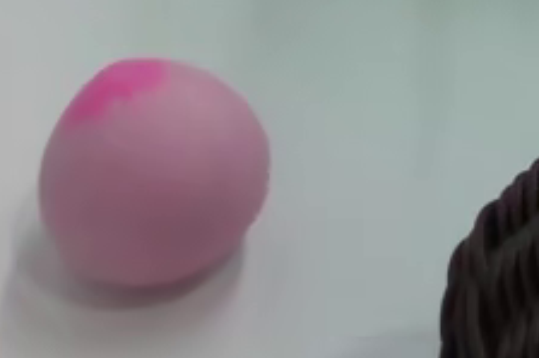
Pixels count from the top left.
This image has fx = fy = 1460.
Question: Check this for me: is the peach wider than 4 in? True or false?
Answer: False.

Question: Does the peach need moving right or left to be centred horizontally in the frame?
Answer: right

